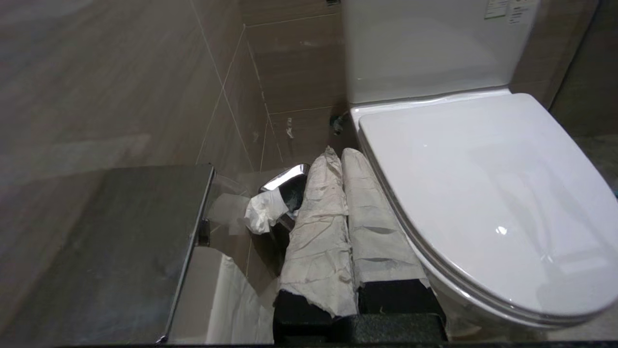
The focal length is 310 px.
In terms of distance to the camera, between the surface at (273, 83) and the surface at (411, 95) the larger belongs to the surface at (273, 83).
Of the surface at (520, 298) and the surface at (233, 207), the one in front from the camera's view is the surface at (520, 298).
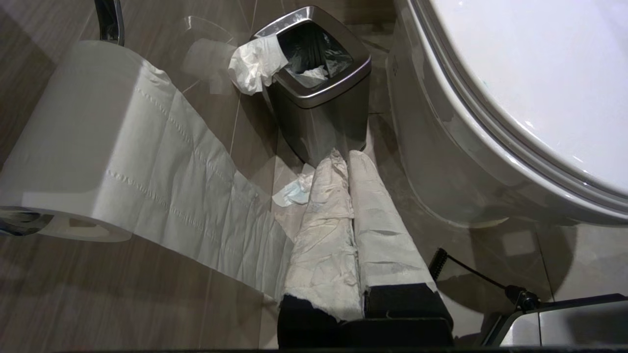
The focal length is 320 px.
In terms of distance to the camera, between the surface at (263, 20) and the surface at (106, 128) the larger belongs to the surface at (263, 20).
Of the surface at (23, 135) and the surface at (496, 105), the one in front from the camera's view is the surface at (23, 135).
